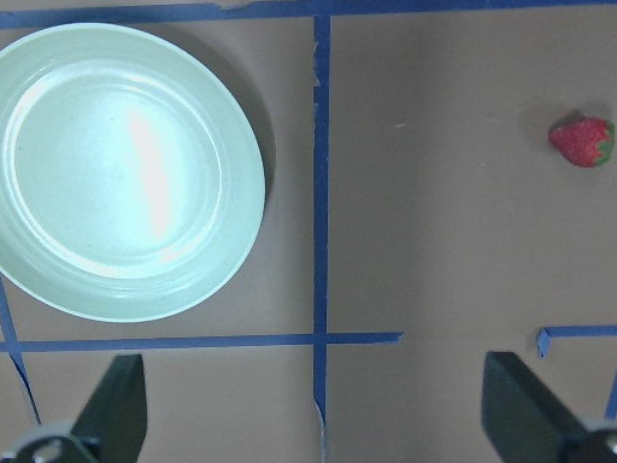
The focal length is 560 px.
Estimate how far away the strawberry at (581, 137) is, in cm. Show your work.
Actual size: about 2.9 cm
Edges: (581, 118), (581, 165)
Apparent size = 165 - 118 = 47 px
Depth = focal length * actual size / apparent size = 560 * 2.9 / 47 = 34.6 cm
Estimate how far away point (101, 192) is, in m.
0.376
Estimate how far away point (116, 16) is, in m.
0.336
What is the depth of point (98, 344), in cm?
43.3
